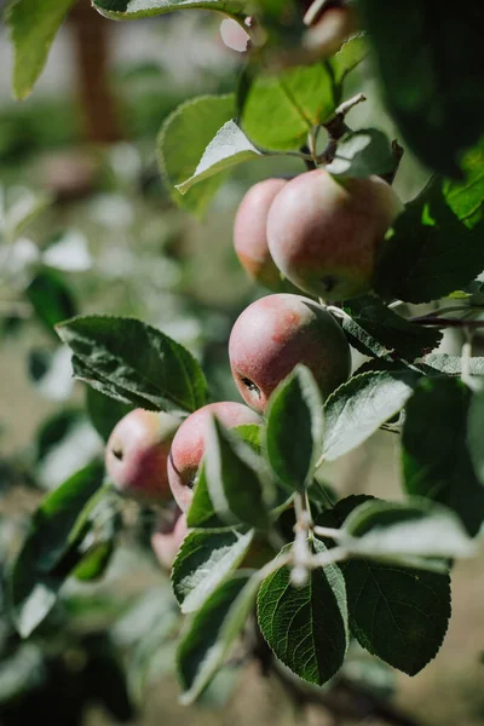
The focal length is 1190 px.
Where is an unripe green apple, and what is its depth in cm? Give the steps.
Location: (330, 231)
Edges: (291, 280), (375, 177)
Apparent size = sqrt((375 - 291)^2 + (280 - 177)^2) = 133 px
Physical size: about 6.2 cm
Distance from the camera = focal length * physical size / apparent size = 1190 * 6.2 / 133 = 55.5 cm
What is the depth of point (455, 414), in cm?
50.2
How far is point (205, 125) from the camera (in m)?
0.684
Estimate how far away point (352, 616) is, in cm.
59.1
